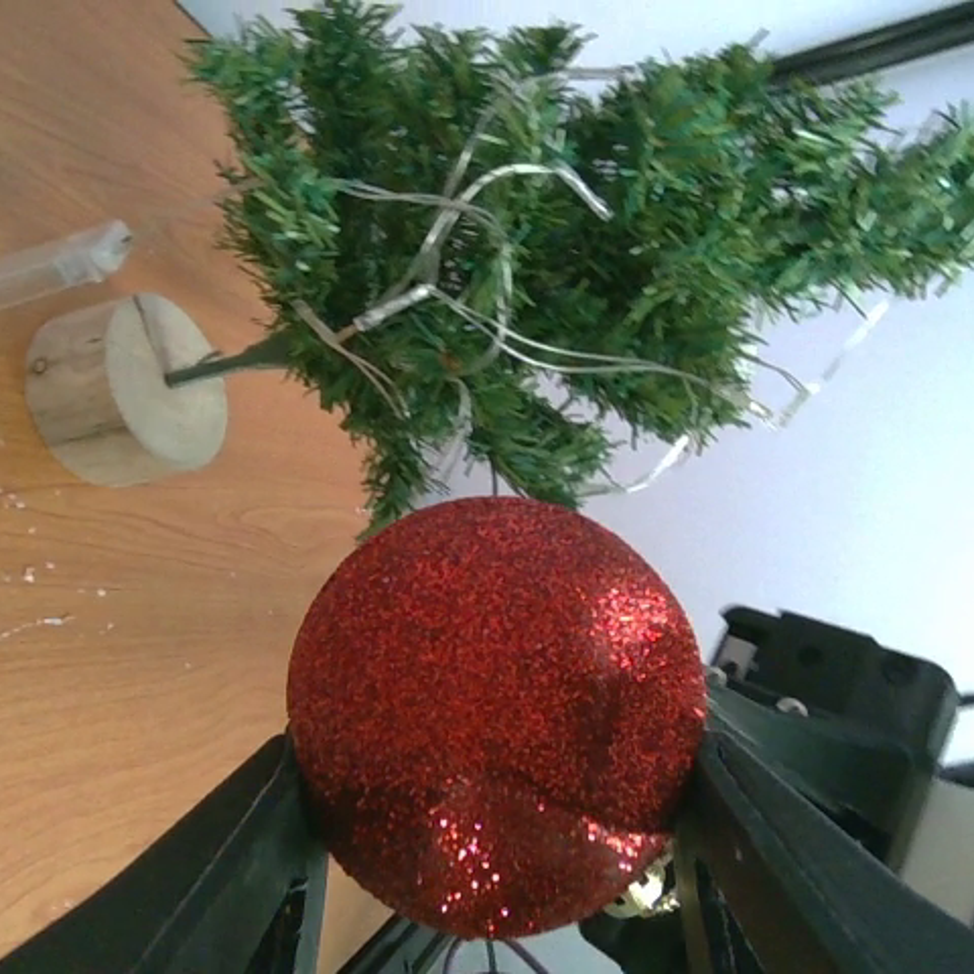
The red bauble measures 4.5 centimetres across.
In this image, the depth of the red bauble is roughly 8.3 centimetres.
